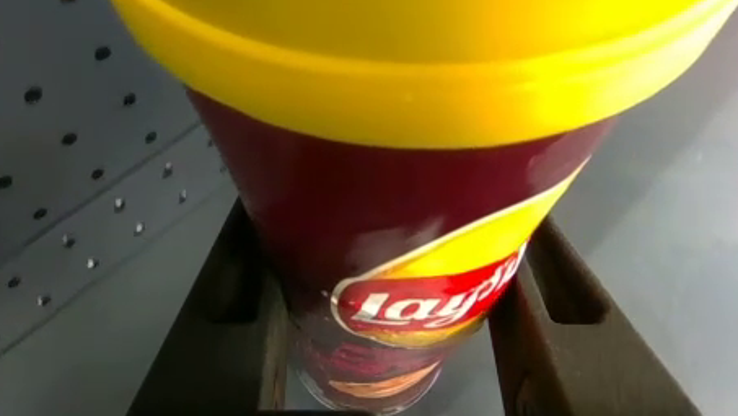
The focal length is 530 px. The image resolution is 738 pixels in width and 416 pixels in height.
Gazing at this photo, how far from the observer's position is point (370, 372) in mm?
104

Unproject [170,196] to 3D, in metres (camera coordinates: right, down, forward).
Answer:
(-0.101, -0.006, 0.264)

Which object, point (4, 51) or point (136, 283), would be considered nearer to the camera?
point (4, 51)

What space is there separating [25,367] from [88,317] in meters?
0.033

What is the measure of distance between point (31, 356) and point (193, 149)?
0.391 ft

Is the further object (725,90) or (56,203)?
(725,90)

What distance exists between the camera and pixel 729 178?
279 millimetres

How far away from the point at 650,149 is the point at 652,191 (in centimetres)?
2.7

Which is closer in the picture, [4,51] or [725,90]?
[4,51]

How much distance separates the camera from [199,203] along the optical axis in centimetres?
27.9

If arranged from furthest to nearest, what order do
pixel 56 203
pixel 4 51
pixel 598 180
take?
pixel 598 180 > pixel 56 203 > pixel 4 51

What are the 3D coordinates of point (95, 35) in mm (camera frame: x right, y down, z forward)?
(-98, -61, 181)

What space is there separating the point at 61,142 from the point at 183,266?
0.084 meters

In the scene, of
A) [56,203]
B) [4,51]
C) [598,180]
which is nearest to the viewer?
[4,51]

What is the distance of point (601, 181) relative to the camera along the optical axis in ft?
0.913

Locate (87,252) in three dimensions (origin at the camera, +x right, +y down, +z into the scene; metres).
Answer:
(-0.132, 0.021, 0.242)

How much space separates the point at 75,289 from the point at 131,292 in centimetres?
2.6

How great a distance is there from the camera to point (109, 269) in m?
0.257

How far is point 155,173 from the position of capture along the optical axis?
0.818 ft

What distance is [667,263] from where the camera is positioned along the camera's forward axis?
25.6 centimetres

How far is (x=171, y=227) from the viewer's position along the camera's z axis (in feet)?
0.893

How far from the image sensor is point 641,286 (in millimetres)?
251

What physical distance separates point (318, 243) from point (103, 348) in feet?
0.714
